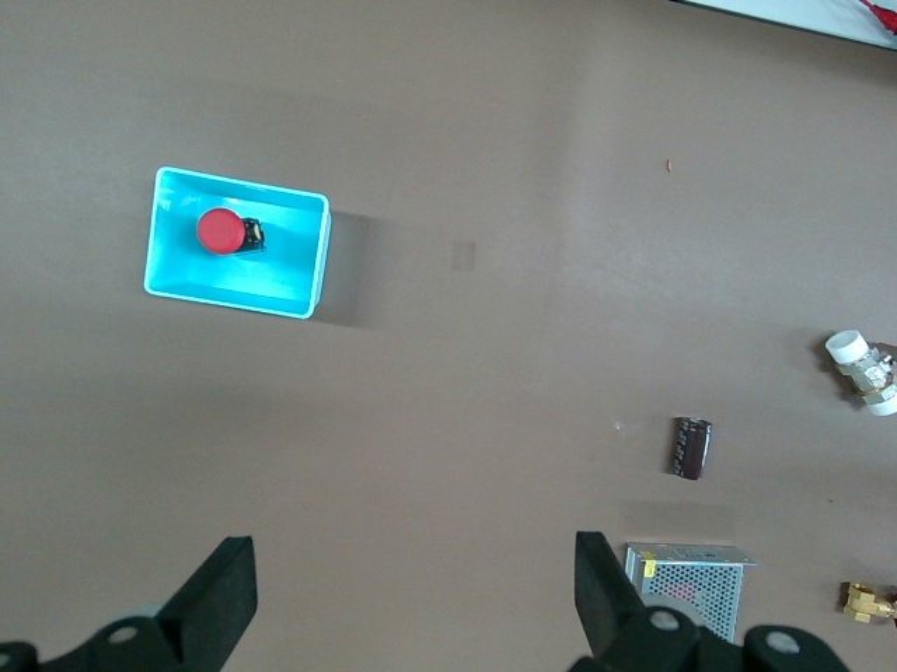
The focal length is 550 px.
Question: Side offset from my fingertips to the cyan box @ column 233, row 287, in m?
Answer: Close to 0.211 metres left.

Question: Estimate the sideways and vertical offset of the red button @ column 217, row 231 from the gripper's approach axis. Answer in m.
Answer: Shift 0.190 metres left and 0.130 metres up.

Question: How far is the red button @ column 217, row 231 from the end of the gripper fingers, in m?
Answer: I'd put it at 0.384 metres.

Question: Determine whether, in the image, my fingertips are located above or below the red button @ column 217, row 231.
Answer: The fingertips appear below the red button @ column 217, row 231 in the image.

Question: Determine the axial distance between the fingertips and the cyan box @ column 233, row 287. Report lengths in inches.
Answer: The cyan box @ column 233, row 287 is 15.3 inches ahead.

